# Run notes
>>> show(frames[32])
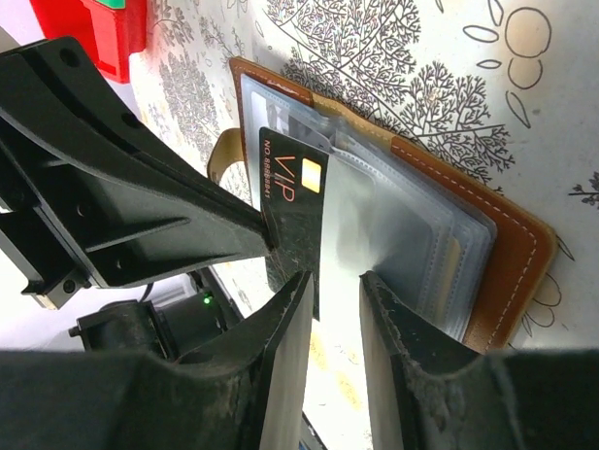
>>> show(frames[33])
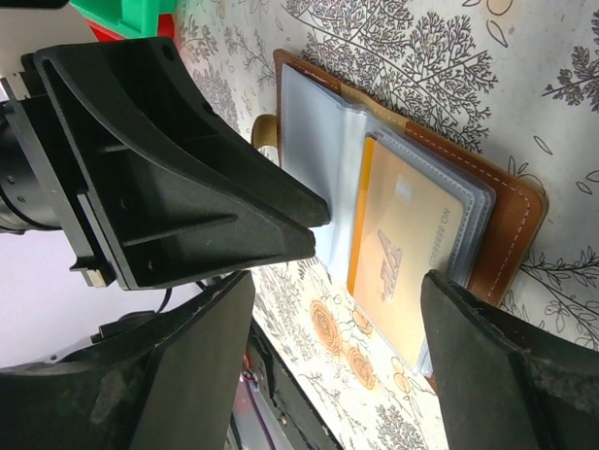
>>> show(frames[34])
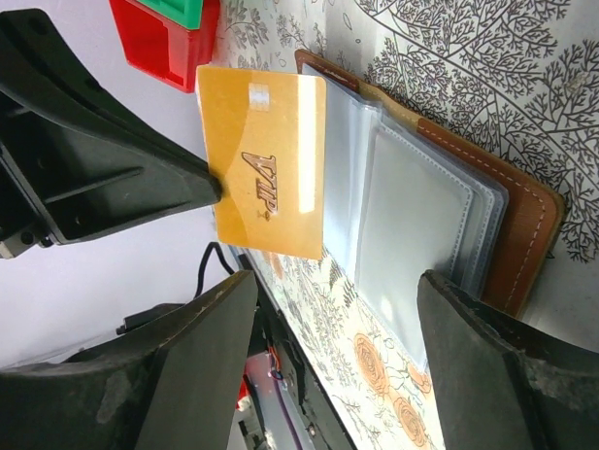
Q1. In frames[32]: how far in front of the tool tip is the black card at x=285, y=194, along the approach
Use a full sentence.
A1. Measured along the approach axis, the fingertips are short of the black card at x=285, y=194 by 3.3 cm.

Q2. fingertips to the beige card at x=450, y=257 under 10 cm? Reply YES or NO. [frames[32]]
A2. YES

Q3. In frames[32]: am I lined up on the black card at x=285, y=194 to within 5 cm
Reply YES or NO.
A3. YES

